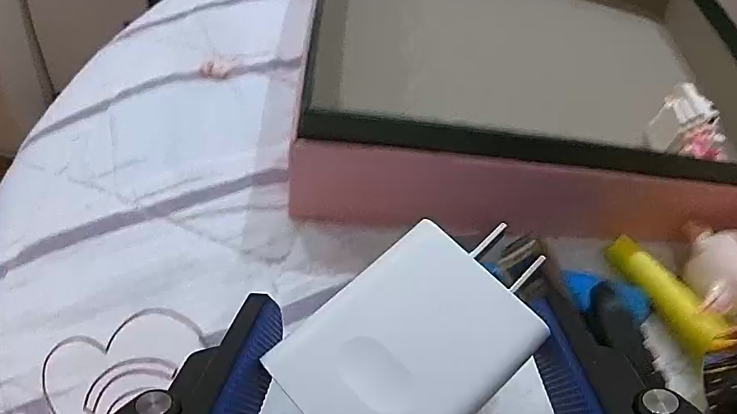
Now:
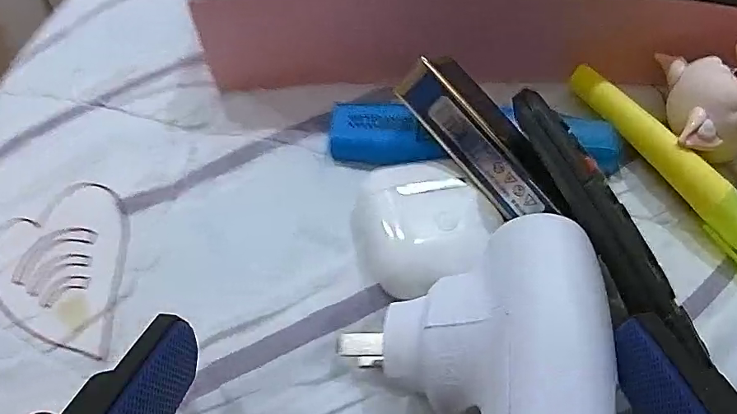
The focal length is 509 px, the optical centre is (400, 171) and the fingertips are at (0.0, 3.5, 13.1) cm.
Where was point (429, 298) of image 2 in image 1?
out of view
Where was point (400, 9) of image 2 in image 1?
[481, 177]
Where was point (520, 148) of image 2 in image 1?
[593, 329]
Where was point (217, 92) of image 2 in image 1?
[290, 219]
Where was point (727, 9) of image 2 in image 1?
out of view
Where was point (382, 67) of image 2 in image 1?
[453, 220]
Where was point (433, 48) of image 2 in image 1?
[499, 209]
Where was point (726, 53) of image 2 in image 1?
out of view
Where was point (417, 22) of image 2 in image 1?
[492, 188]
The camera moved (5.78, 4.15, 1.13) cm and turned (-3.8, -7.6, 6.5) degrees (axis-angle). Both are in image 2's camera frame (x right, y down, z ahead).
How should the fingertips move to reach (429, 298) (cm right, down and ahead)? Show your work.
In image 1: out of view, so can't triangulate
Depth ≈ 11.8 cm
Right of the camera = (x - centre x) × depth / focal length = (429 - 400) × 11.8 / 509 = 0.7 cm
Down from the camera = (y - centre y) × depth / focal length = (298 - 171) × 11.8 / 509 = 2.9 cm
From the fingertips = (right, down, depth) - fingertips = (0.7, 2.9, 11.8) - (0.0, 3.5, 13.1) = (0.7, -0.6, -1.3) cm
Between the fingers? yes
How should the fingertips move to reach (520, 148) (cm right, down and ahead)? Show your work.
In image 1: (593, 329)
Lens distortion: too large to triangulate
Depth ≈ 14.2 cm
Right of the camera = (x - centre x) × depth / focal length = (520 - 400) × 14.2 / 509 = 3.3 cm
Down from the camera = (y - centre y) × depth / focal length = (148 - 171) × 14.2 / 509 = -0.6 cm
From the fingertips = (right, down, depth) - fingertips = (3.3, -0.6, 14.2) - (0.0, 3.5, 13.1) = (3.3, -4.1, 1.1) cm
Between the fingers? no
